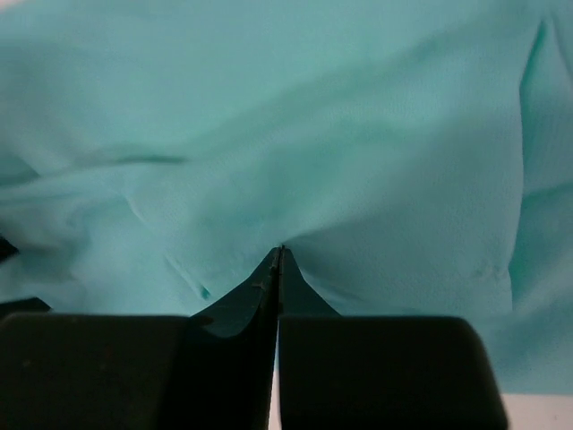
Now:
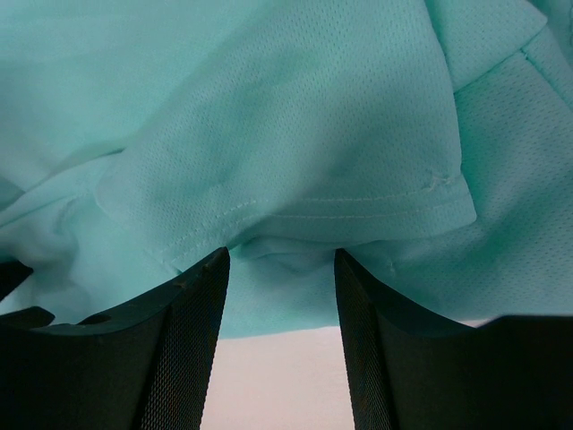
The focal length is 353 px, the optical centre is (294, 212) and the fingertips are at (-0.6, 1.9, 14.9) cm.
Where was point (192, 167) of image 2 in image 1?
[250, 198]
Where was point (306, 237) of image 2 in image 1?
[349, 289]
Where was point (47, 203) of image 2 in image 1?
[66, 194]
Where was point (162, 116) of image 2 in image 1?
[229, 143]
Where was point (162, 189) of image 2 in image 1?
[212, 211]
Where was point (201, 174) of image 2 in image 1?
[256, 207]
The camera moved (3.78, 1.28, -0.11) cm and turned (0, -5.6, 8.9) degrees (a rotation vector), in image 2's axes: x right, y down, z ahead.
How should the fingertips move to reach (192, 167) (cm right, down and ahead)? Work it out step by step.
In image 1: (250, 198)
Lens distortion: small
Corrected for the turn = (250, 198) rotated by (0, 5.6, -8.9) degrees = (283, 202)
Disparity in x = 283 − 192 = 91 px
Pixels from centre = 283 − 294 = -11 px
Depth = (focal length × move right − pixels from centre × move ahead) ÷ disparity = (353 × 3.78 − (-11) × (-0.11)) ÷ 91 = (1334.34 − 1.21) ÷ 91 = 1333.13 ÷ 91 = 14.6 cm
Right of the camera = (x − centre x) × depth ÷ focal length = (192 − 294) × 14.6 ÷ 353 = -4.2 cm
Down from the camera = (y − centre y) × depth ÷ focal length = (167 − 212) × 14.6 ÷ 353 = -1.9 cm
From the fingertips = (right, down, depth) − fingertips = (-4.2, -1.9, 14.6) − (-0.6, 1.9, 14.9) = (-3.6, -3.8, -0.3) cm
Between the fingers? no
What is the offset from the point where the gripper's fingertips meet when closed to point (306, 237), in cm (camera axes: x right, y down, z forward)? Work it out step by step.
In image 1: (349, 289)
Lens distortion: small
Corrected for the turn = (349, 289) rotated by (0, 5.6, -8.9) degrees = (396, 278)
Disparity in x = 396 − 306 = 90 px
Pixels from centre = 396 − 294 = 102 px
Depth = (focal length × move right − pixels from centre × move ahead) ÷ disparity = (353 × 3.78 − 102 × (-0.11)) ÷ 90 = (1334.34 − (-11.22)) ÷ 90 = 1345.56 ÷ 90 = 15.0 cm
Right of the camera = (x − centre x) × depth ÷ focal length = (306 − 294) × 15.0 ÷ 353 = 0.5 cm
Down from the camera = (y − centre y) × depth ÷ focal length = (237 − 212) × 15.0 ÷ 353 = 1.1 cm
From the fingertips = (right, down, depth) − fingertips = (0.5, 1.1, 15.0) − (-0.6, 1.9, 14.9) = (1.1, -0.8, 0.1) cm
Between the fingers? maybe
